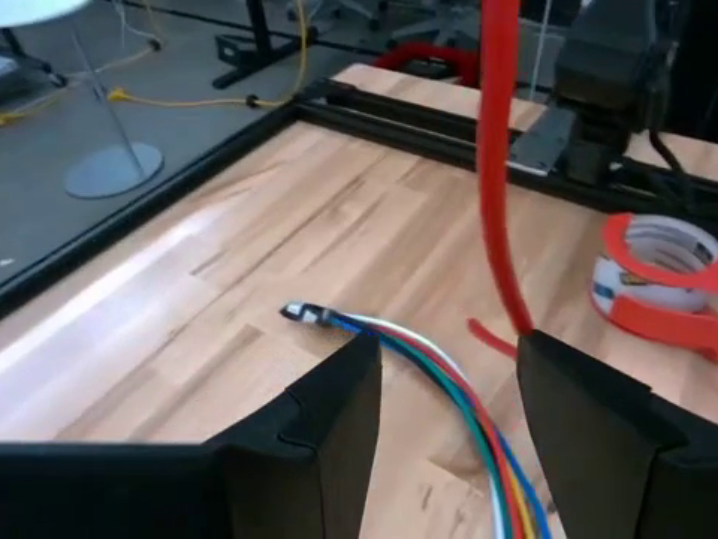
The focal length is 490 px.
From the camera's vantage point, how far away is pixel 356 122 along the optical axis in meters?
0.60

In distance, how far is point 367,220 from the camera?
1.580 feet

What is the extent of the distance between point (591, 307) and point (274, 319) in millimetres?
257

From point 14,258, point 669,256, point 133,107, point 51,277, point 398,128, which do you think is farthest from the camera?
point 133,107

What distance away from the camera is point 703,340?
0.32m

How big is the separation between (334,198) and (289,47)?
113.98 inches

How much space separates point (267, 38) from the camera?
293.4 centimetres

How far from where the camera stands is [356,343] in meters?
0.10

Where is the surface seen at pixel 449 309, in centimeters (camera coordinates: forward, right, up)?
(39.1, 7.4, -3.2)

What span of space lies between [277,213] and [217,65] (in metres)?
2.90

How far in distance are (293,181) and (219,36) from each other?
3057mm

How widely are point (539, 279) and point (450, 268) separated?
0.08m

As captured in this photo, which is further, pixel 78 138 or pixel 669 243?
pixel 78 138

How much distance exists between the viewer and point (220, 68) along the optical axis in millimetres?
3009

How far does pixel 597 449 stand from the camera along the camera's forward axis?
0.07m

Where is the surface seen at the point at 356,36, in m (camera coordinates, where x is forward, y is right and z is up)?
(3.165, -0.009, 1.513)

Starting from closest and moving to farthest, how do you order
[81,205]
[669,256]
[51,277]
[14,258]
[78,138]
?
[669,256] < [51,277] < [14,258] < [81,205] < [78,138]

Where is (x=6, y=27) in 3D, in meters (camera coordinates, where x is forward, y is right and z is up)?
(1.602, -1.097, 0.756)

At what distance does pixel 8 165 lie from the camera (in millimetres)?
2366

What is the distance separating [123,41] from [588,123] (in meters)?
3.79

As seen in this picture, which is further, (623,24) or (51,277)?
(51,277)

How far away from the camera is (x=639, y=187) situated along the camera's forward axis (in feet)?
1.50

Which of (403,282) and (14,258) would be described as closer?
(403,282)
